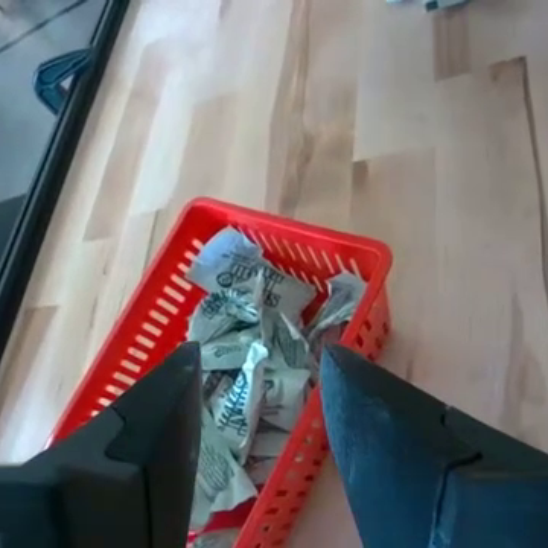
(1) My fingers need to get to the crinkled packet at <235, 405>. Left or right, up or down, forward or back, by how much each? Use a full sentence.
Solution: Seen from the gripper's frame, the fingertips reach the crinkled packet at <235, 405> by moving 0.00 m left, 0.06 m down and 0.07 m forward.
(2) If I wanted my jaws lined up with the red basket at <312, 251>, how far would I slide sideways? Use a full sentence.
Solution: The arm's lateral step to align the jaws with the red basket at <312, 251> is 0.03 m right.
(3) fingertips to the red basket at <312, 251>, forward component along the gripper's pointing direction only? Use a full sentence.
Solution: The fingertips would draw level with the red basket at <312, 251> after a forward move of 0.11 m.
